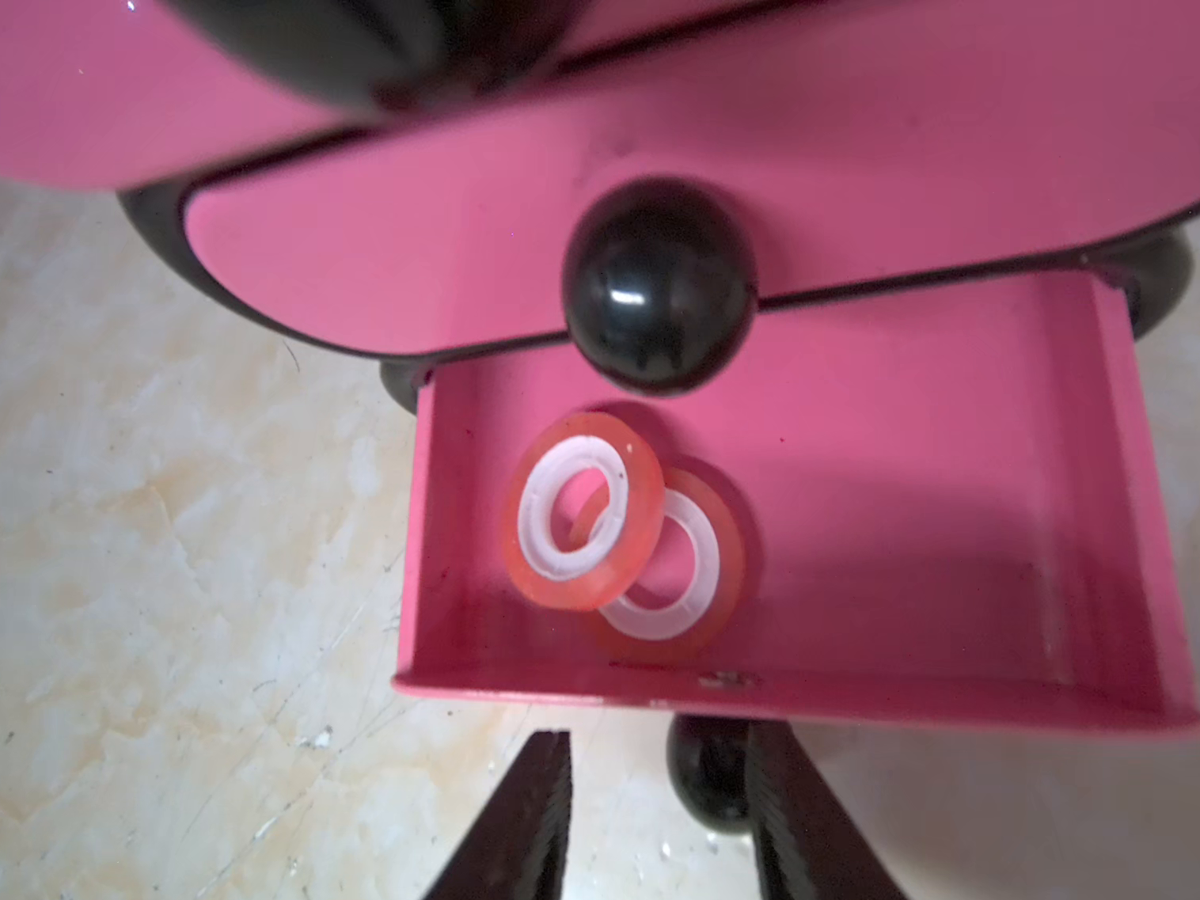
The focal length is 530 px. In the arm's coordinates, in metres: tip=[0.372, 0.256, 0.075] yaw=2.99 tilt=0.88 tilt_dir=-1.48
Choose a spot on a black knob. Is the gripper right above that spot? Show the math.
Black knob: at (659, 275)
Going straight down, the gripper lands at: (695, 754)
Gap right in the image ≈ 0.014 m (measured parallel to the ground, though from here the point appears left of the landing spot)
Gap up in the image ≈ 0.063 m
Image right, in the arm's axes = (cos(yaw), sin(yaw)) = (cos(2.99), sin(2.99)) = (-0.989, 0.151)
Image up, in the arm's axes = (-sin(yaw), cos(yaw)) = (-0.151, -0.989)
Move = gap right × image right + gap up × image up = 0.014 × (-0.989, 0.151) + 0.063 × (-0.151, -0.989) = (-0.023, -0.060) m
Goal = tip + move = (0.372, 0.256) + (-0.023, -0.060) = (0.349, 0.196) m
Distance to move = √((-0.023)² + (-0.060)²) = 0.064 m
Lined up (within 0.02 m)? 0.064 ≥ 0.02, so no
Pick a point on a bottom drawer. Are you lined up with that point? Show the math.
Bottom drawer: at (918, 437)
Going straight down, the gripper lands at: (695, 754)
Gap right in the image ≈ 0.062 m
Gap up in the image ≈ 0.073 m
Image right, in the arm's axes = (cos(yaw), sin(yaw)) = (cos(2.99), sin(2.99)) = (-0.989, 0.151)
Image up, in the arm's axes = (-sin(yaw), cos(yaw)) = (-0.151, -0.989)
Move = gap right × image right + gap up × image up = 0.062 × (-0.989, 0.151) + 0.073 × (-0.151, -0.989) = (-0.072, -0.063) m
Goal = tip + move = (0.372, 0.256) + (-0.072, -0.063) = (0.300, 0.193) m
Distance to move = √((-0.072)² + (-0.063)²) = 0.096 m
Lined up (within 0.02 m)? 0.096 ≥ 0.02, so no
